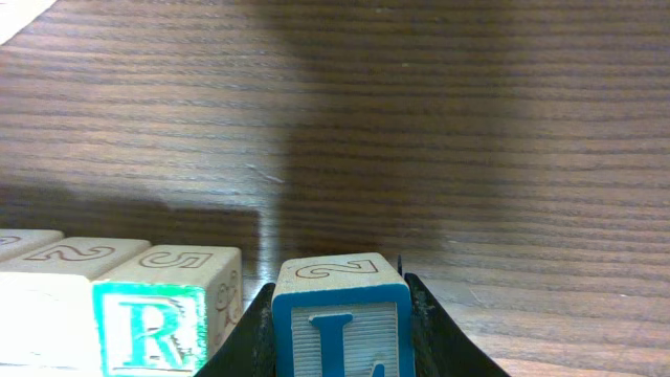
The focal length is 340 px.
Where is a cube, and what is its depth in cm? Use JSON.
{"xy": [340, 298], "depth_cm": 7.5}
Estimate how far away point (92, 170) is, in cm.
11.1
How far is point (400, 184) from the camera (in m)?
0.109
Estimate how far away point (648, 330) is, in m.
0.112
